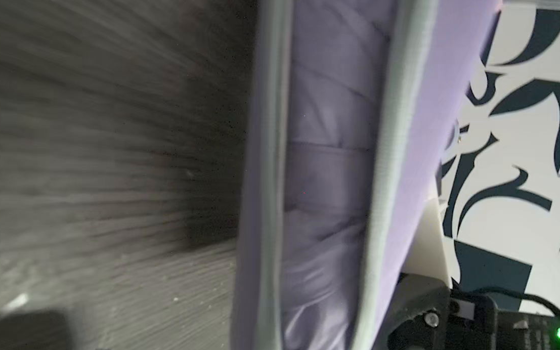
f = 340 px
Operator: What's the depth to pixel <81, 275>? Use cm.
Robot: 8.6 cm.
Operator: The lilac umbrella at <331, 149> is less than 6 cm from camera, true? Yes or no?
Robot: No.
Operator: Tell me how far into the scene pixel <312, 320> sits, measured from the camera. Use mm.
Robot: 100 mm.
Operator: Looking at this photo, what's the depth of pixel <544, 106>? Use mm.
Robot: 704 mm.
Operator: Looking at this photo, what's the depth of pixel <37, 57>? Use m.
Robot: 0.063 m.
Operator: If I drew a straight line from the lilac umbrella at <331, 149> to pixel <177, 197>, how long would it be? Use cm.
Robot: 5.6 cm.
